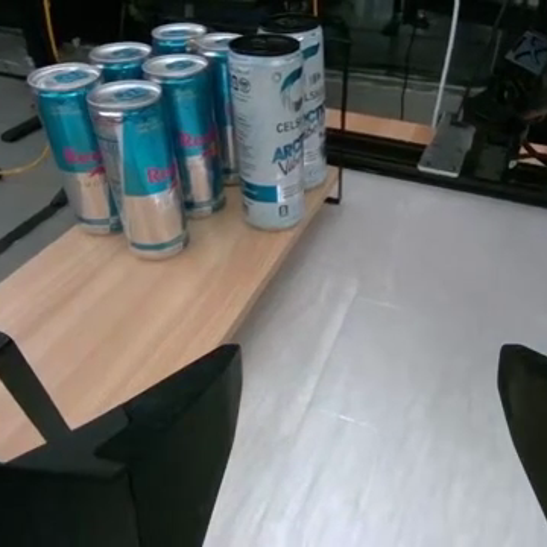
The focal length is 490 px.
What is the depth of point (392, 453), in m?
0.335
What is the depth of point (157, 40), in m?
0.453
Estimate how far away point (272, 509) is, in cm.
30.5
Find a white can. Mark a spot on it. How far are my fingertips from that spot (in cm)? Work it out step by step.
Where the fingertips would meet: pixel (367, 364), depth ≈ 11.0 cm
White can: pixel (265, 53), depth ≈ 35.5 cm
Forward = object depth - fingertip depth = 35.5 - 11.0 = 24.5 cm
Right of the fingertips ≈ -5.1 cm
Down from the fingertips ≈ -18.1 cm
Straight-line distance = √(forward² + right² + down²) = √(24.5² + (-5.1)² + (-18.1)²) = 30.9 cm
